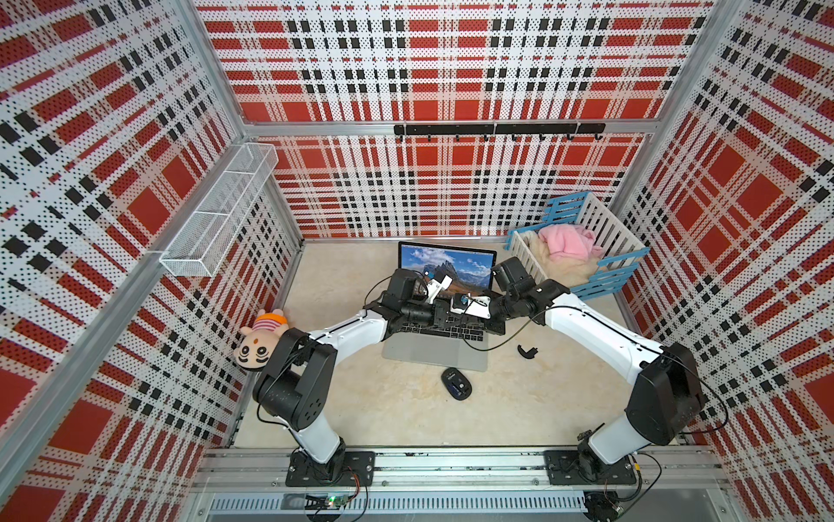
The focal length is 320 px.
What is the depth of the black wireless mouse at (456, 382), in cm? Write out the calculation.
Edge pixels: (443, 369), (469, 396)
Real size ~ 9.7 cm
Size in pixels = sqrt((469 - 443)**2 + (396 - 369)**2) = 37 px
Depth = focal length * real size / size in pixels = 320 * 9.7 / 37 = 83.9 cm
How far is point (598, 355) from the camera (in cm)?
52.3
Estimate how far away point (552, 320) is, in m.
0.58
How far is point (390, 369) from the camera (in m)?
0.91
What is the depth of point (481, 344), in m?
0.96
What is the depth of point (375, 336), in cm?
63.2
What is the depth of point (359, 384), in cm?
88.1
